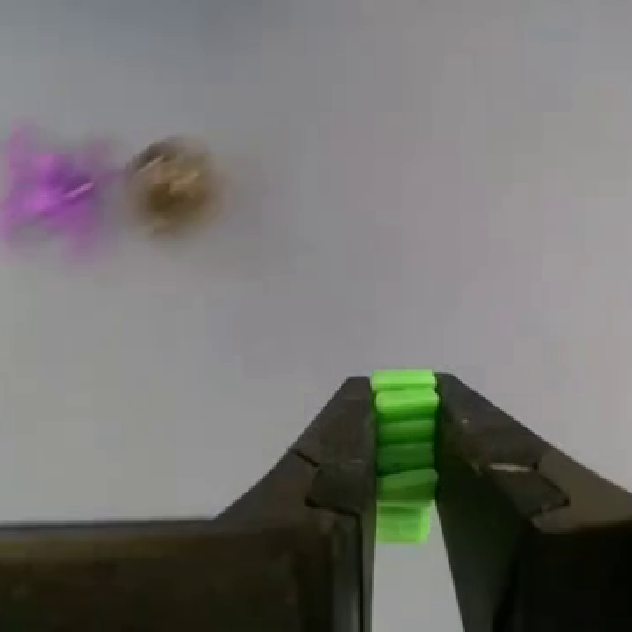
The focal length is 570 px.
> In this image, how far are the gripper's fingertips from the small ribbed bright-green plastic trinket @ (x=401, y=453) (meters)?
0.015
